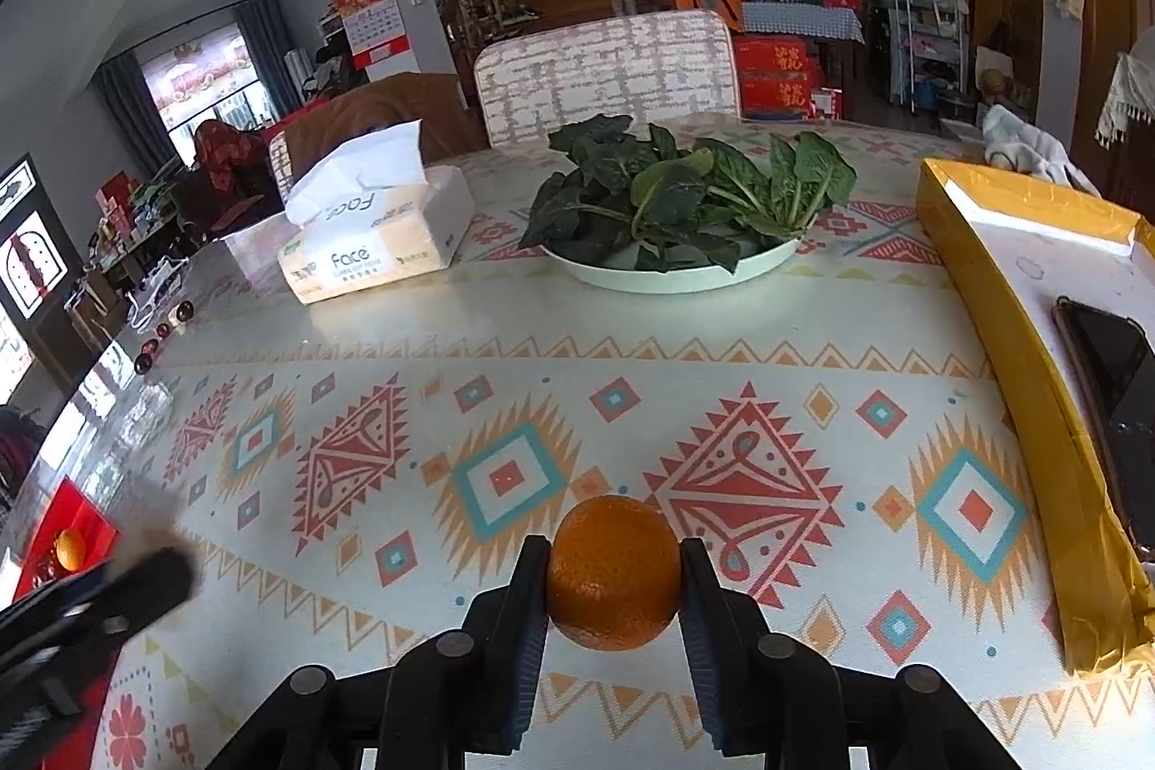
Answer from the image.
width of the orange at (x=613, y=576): 0.03 metres.
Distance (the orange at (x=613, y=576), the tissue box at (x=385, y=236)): 0.30 metres.
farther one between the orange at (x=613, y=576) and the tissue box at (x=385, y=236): The tissue box.
